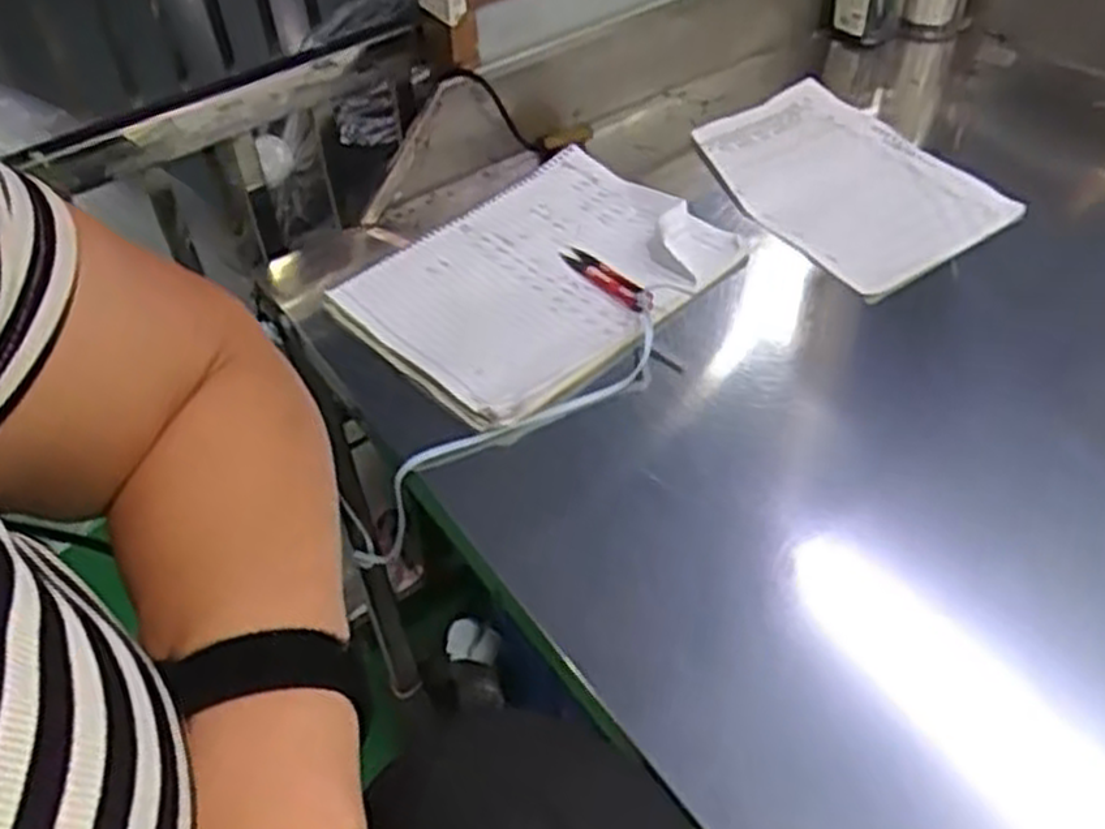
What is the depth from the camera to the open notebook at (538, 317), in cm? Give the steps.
Edge pixels: (326, 304), (747, 245)
Actual size across the view ≈ 33.7 cm
Size in the image = √((747 − 326)² + (304 − 245)²) = 425 px
Focal length ≈ 1000 px
Depth = focal length × actual size ÷ size in the image = 1000 × 33.7 ÷ 425 = 79.3 cm
